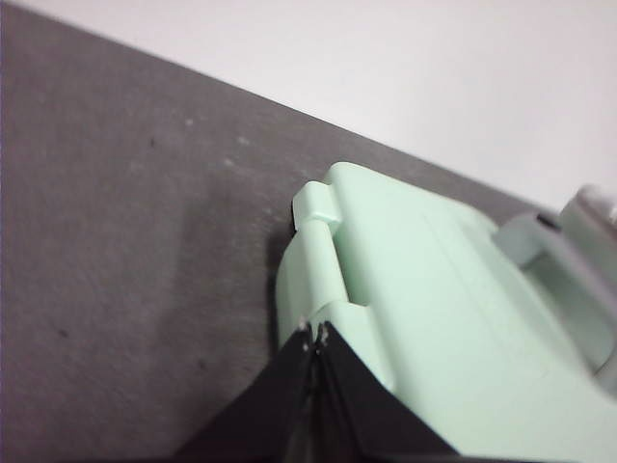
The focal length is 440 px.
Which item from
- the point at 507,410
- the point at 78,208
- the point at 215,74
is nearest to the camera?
the point at 507,410

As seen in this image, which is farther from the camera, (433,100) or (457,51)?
(433,100)

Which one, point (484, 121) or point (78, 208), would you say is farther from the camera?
point (484, 121)

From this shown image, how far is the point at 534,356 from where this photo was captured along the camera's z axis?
9.27 inches

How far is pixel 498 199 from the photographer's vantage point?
80.9 centimetres

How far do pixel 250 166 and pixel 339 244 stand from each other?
0.751 ft

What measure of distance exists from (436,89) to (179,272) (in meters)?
0.578

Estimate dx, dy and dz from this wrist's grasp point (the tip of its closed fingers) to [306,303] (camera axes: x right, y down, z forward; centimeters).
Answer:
(-0.6, 1.0, 11.7)

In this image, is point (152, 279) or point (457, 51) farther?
point (457, 51)

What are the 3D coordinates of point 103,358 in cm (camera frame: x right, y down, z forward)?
(-11.0, 6.5, 22.7)

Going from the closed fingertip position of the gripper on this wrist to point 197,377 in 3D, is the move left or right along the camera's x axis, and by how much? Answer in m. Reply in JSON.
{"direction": "left", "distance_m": 0.066}

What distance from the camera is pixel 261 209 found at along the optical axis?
0.411 metres

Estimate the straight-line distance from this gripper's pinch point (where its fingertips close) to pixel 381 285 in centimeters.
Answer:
11.3

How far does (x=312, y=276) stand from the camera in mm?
246

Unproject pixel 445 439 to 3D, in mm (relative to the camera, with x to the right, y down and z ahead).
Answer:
(49, 77, 164)

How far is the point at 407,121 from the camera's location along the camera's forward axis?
2.468 feet

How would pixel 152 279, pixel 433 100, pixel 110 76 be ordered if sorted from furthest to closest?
pixel 433 100 → pixel 110 76 → pixel 152 279

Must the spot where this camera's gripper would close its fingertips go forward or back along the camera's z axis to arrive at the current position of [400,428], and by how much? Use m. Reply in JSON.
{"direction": "back", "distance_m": 0.051}

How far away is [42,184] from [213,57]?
0.408 metres

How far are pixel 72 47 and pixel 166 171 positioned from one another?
25.5 centimetres

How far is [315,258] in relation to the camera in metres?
0.255

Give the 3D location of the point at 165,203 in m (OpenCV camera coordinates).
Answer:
(-0.121, -0.023, 0.354)

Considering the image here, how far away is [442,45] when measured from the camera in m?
0.680

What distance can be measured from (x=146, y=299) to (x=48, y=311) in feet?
0.169

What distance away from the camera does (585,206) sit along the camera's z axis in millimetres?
344

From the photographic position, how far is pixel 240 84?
0.676m

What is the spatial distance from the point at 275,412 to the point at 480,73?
0.753 meters
